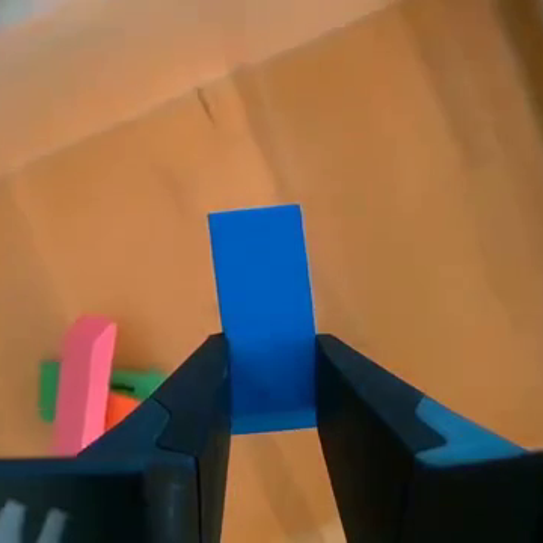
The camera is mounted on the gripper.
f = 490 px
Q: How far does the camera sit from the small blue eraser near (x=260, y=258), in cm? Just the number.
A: 10.0
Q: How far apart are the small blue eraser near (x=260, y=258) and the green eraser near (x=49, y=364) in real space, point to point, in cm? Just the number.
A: 11.5
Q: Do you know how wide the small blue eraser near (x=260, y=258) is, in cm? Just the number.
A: 1.9
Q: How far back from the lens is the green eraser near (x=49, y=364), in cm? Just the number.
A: 18.0
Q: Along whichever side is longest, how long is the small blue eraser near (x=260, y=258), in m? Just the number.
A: 0.045
